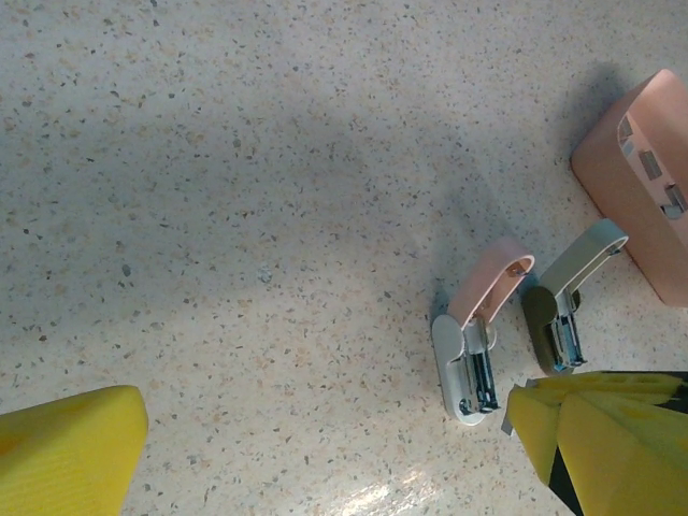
camera to the spot at (275, 119) distance pls
Give it in inches. Format: JSON -> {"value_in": 9.2}
Work out how far the spot at (88, 192) is from the camera's viewpoint. Give it in inches. Format: JSON -> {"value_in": 7.4}
Based on this photo, what's the distance between the spot at (421, 276) and the spot at (111, 81), in inches? Format: JSON -> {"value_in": 7.7}
Is the spot at (612, 233) more in the foreground than the spot at (111, 248)? Format: JSON -> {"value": false}
distance from camera to the spot at (111, 81), in inches? Format: JSON -> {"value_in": 7.9}
Judging from the image, how far is the spot at (88, 192) from the spot at (275, 119), in inches? Format: JSON -> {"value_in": 4.0}
Is the spot at (369, 234) less than 20 inches from the camera? Format: JSON -> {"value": true}
Please report the distance between the lens and the spot at (421, 276). Give it in inches. Format: JSON -> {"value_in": 10.1}
